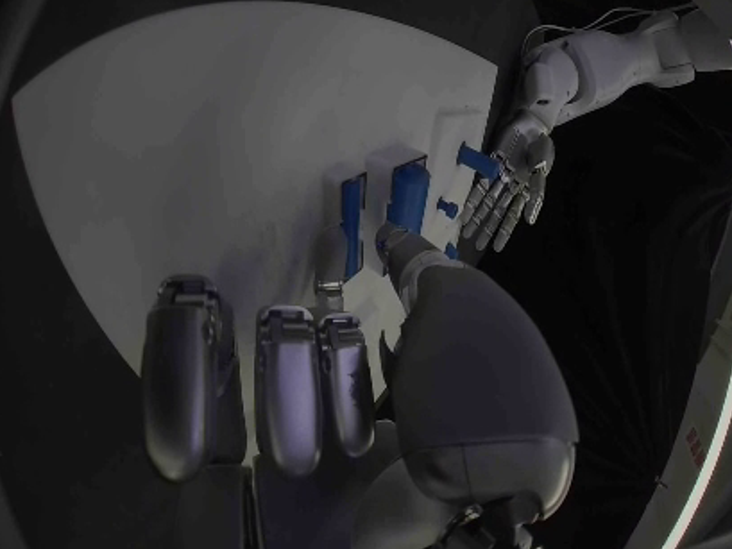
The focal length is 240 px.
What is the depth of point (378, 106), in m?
0.127
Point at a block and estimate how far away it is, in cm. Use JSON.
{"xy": [403, 194], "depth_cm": 13.9}
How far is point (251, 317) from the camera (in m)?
0.117
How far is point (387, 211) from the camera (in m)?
0.150
